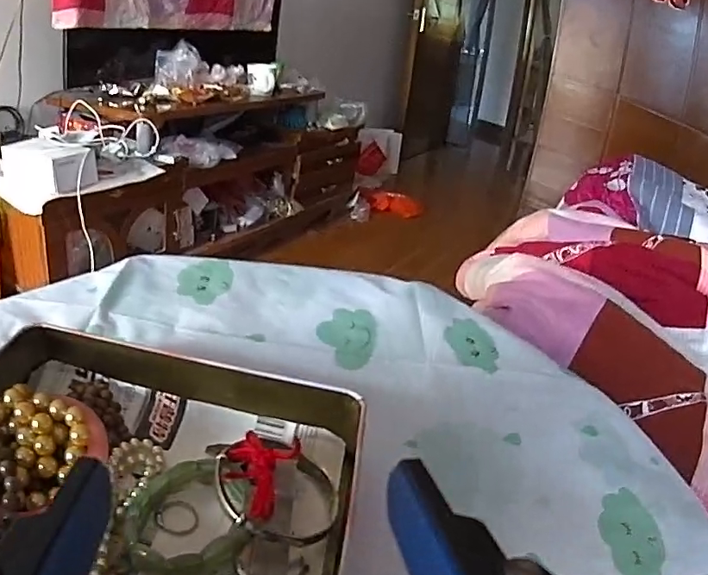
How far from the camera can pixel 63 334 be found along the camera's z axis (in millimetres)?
269

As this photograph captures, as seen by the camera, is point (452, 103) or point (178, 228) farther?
point (452, 103)

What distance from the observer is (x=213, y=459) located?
9.71 inches

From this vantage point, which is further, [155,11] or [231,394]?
[155,11]

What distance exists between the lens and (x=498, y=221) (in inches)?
109.95

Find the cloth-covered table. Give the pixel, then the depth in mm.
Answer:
(476,434), 322 mm

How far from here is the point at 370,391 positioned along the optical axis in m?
0.342

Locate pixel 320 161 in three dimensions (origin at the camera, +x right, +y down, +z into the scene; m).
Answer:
(-0.117, -0.479, 1.979)

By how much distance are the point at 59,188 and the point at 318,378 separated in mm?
944

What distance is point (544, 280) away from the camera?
2.136 ft

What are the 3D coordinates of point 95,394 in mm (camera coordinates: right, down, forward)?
(-141, 58, 262)

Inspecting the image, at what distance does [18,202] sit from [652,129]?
117.18 inches

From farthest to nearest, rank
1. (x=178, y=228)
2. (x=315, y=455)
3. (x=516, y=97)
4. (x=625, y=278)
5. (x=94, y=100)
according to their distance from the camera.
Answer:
1. (x=516, y=97)
2. (x=178, y=228)
3. (x=94, y=100)
4. (x=625, y=278)
5. (x=315, y=455)

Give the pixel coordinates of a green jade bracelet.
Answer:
[191, 559]

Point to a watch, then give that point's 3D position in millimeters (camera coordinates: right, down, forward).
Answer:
[273,566], at (-30, 119, 202)

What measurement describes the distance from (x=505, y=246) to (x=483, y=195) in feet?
7.511

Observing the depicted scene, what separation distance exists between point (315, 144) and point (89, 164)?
986 mm

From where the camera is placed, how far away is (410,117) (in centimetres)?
331.8

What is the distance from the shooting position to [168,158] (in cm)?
130.4

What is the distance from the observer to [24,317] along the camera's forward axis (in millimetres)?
322
